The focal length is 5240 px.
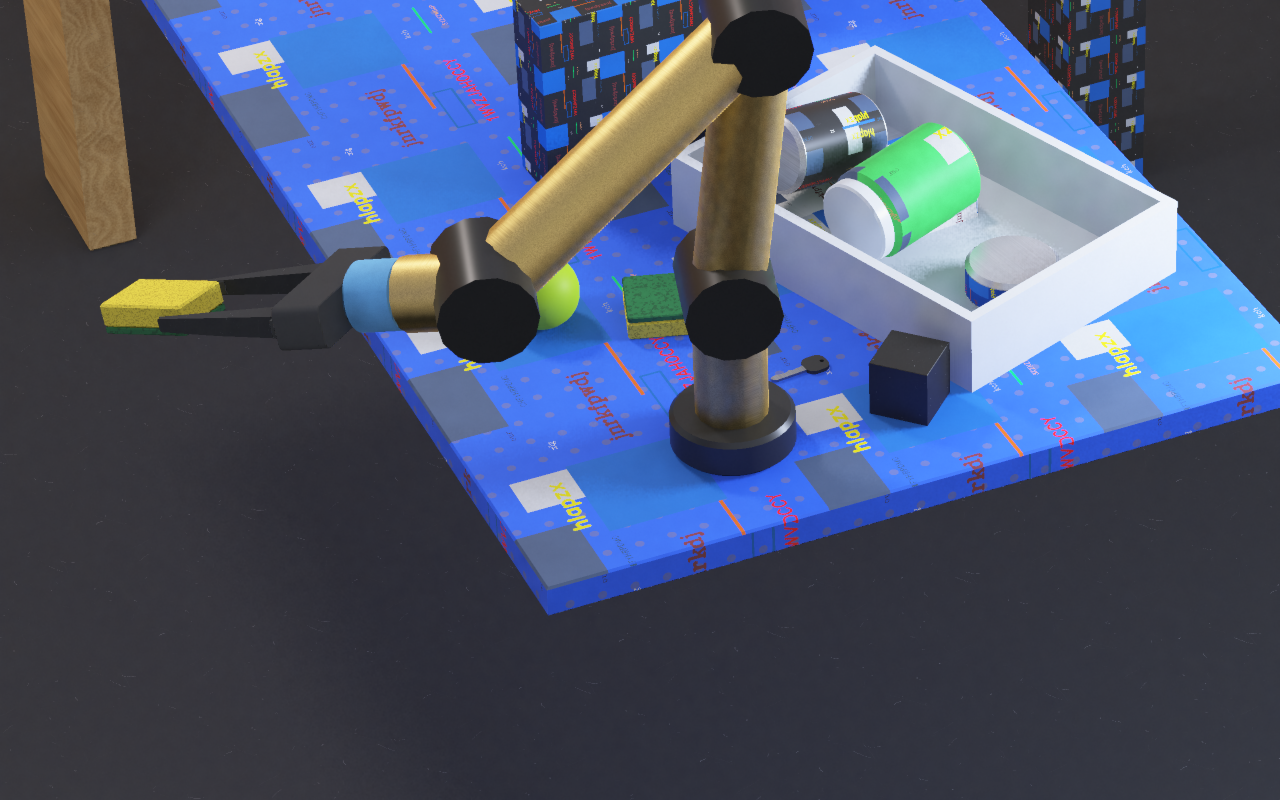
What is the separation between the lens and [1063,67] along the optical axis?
6.20m

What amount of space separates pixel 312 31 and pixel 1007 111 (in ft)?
2.26

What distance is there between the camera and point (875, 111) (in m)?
4.75

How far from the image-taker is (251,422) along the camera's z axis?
5.98 m

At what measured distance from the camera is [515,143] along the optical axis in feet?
16.08

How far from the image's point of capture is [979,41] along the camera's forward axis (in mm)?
5015

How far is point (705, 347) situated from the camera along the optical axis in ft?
14.39

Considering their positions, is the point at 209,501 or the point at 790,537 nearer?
the point at 790,537

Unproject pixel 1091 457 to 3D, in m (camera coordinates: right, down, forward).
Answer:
(0.388, 0.049, 4.504)

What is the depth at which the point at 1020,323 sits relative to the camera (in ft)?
14.94

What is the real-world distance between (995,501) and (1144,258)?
3.893 feet

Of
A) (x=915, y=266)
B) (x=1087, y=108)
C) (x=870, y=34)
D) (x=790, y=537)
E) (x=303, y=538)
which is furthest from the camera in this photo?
(x=1087, y=108)

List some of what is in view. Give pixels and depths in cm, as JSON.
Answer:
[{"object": "can", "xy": [828, 140], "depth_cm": 470.5}, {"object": "key", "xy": [807, 366], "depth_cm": 458.2}]

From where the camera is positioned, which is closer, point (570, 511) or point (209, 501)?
point (570, 511)

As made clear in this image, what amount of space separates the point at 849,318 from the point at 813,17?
0.52 m

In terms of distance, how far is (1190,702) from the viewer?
550.5cm

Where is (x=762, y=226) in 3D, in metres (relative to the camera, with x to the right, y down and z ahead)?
(0.102, -0.144, 4.346)

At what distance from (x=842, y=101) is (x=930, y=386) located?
366mm
